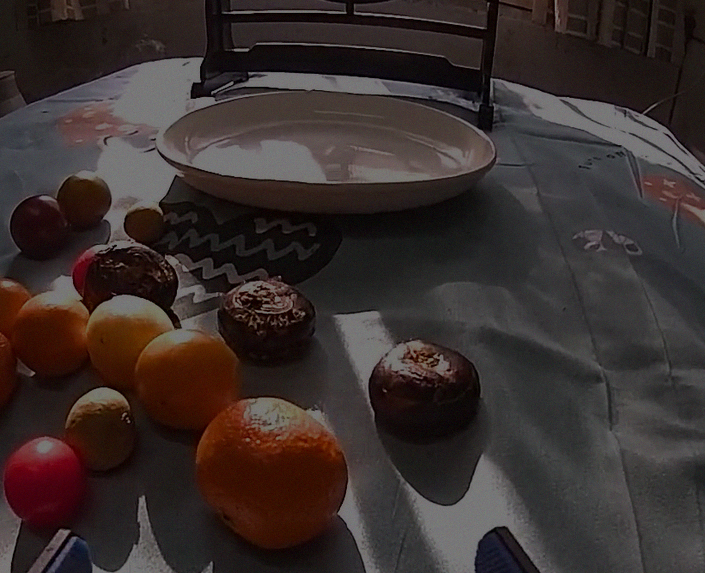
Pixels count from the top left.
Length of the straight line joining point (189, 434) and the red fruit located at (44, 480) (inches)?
2.3
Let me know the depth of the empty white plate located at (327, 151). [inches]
17.0
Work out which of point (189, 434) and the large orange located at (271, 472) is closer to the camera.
large orange located at (271, 472)
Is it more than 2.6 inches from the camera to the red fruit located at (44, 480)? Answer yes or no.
yes
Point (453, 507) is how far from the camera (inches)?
6.4
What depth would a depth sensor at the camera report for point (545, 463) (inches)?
7.1
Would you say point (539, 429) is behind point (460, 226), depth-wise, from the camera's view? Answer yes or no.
no
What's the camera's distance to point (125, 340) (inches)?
7.4
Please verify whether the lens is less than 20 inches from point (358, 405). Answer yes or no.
yes
